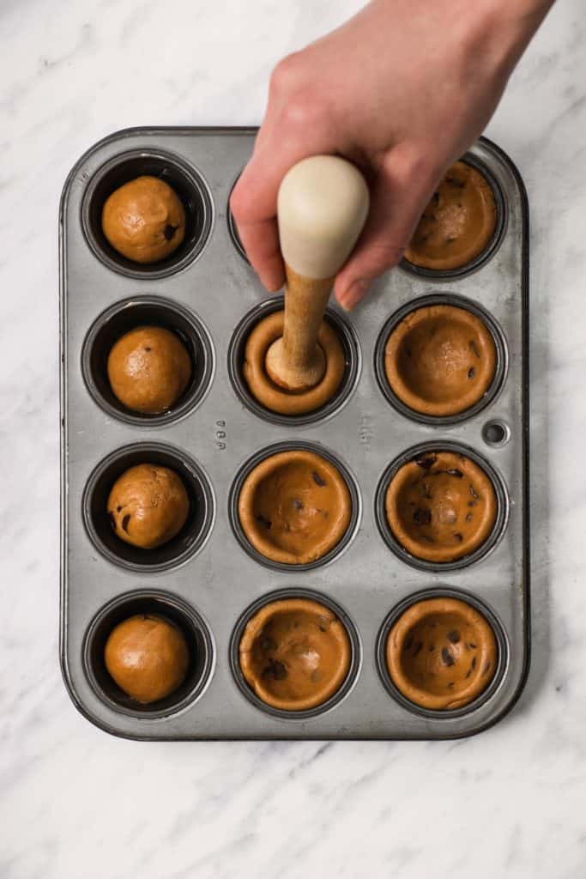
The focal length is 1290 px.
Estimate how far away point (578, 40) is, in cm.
58.5
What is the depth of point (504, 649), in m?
0.55
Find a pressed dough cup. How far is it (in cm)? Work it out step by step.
Pixel: (441, 653)
Edge pixels: (437, 709), (446, 597)
Span in the image = √((446 - 437)² + (709 - 597)²) = 112 px
Actual span ≈ 4.8 cm
Distance = focal length × actual span / span in the image = 1290 × 4.8 / 112 = 55.3 cm
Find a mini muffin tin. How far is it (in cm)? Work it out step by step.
Pixel: (249, 432)
Edge pixels: (178, 129), (350, 735)
Span in the image = √((350 - 178)² + (735 - 129)²) = 630 px
Actual span ≈ 26.6 cm
Distance = focal length × actual span / span in the image = 1290 × 26.6 / 630 = 54.5 cm
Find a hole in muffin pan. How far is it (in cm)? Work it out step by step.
Pixel: (398, 615)
Edge pixels: (375, 658), (507, 645)
Span in the image = √((507 - 375)² + (658 - 645)²) = 133 px
Actual span ≈ 5.6 cm
Distance = focal length × actual span / span in the image = 1290 × 5.6 / 133 = 54.3 cm
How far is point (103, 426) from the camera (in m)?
0.55
